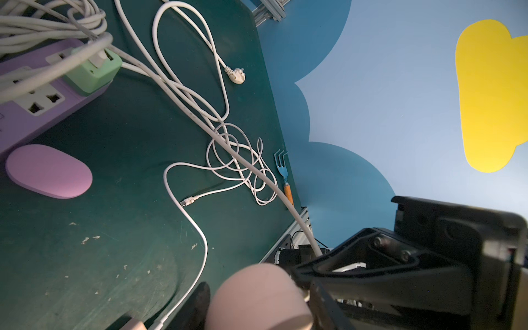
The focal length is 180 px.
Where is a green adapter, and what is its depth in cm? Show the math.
Location: (87, 78)
Edge pixels: (73, 87), (119, 57)
Size in pixels = √((119 − 73)² + (87 − 57)²) = 55 px
Actual size ≈ 5.4 cm
Depth = focal length × actual size / size in pixels = 180 × 5.4 / 55 = 17.7 cm
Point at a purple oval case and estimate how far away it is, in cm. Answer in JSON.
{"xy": [41, 168], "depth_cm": 17.5}
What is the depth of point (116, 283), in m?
0.224
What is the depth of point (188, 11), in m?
0.386
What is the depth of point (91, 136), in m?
0.224
